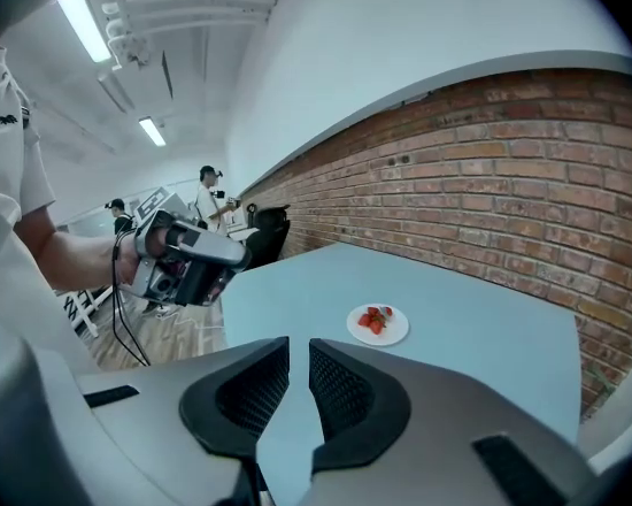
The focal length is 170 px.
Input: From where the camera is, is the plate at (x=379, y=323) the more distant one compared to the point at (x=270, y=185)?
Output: No.
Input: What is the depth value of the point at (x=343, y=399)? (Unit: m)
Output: 0.073 m.
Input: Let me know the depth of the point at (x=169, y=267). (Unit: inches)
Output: 6.9 in.
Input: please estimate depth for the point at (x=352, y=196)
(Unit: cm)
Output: 97.9 cm.
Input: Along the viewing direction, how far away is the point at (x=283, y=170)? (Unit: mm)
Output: 1638 mm.
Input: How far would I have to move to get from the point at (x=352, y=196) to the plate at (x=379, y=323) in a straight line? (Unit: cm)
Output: 77.3 cm.
